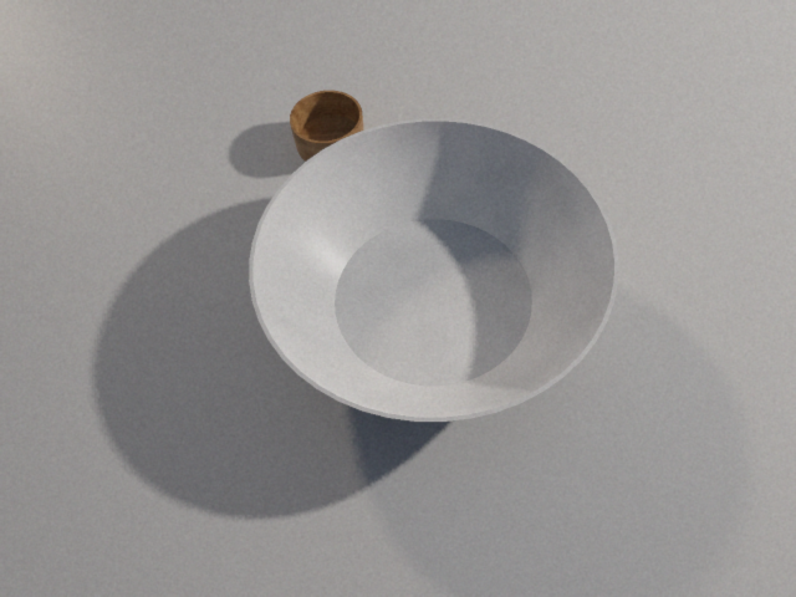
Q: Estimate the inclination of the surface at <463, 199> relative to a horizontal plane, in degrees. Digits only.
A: 44
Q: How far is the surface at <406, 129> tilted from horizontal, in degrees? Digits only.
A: 63
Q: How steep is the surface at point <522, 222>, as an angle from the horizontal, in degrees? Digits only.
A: 44
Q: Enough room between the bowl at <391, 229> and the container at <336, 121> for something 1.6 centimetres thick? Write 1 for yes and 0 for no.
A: 1
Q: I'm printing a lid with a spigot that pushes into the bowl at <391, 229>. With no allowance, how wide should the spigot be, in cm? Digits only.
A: 12.9
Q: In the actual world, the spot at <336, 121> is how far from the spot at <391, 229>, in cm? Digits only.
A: 6.9
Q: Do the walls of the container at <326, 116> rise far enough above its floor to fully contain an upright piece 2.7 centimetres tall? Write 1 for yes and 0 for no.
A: 0
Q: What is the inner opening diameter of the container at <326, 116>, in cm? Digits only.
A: 3.0
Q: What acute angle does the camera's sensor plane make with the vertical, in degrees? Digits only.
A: 58
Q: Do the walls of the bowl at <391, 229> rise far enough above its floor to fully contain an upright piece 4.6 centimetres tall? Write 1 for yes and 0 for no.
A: 0
